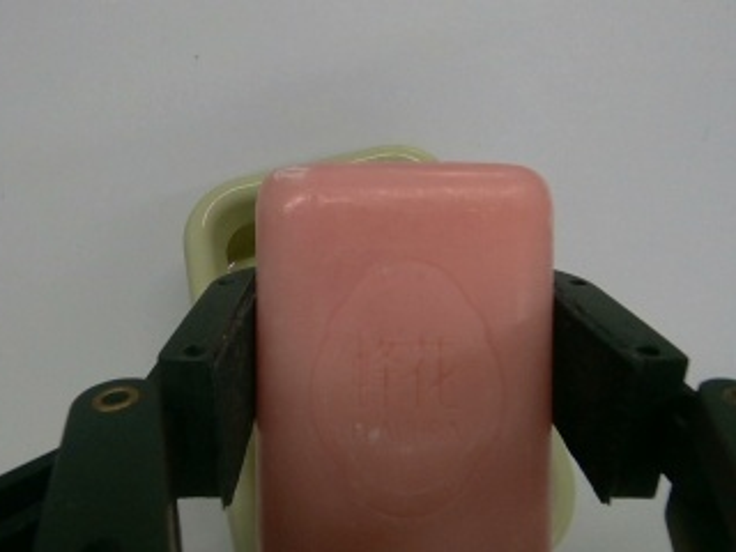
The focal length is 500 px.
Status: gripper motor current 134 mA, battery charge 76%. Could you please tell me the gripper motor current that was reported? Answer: 134 mA
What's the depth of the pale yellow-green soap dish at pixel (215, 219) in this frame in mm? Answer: 148
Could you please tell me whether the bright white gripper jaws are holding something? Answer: The gripper jaws are holding something, but they are dark, nearly black, rather than bright white.
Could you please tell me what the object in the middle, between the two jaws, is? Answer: A bar of soap
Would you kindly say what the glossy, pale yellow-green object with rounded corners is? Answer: It looks like a soap dish.
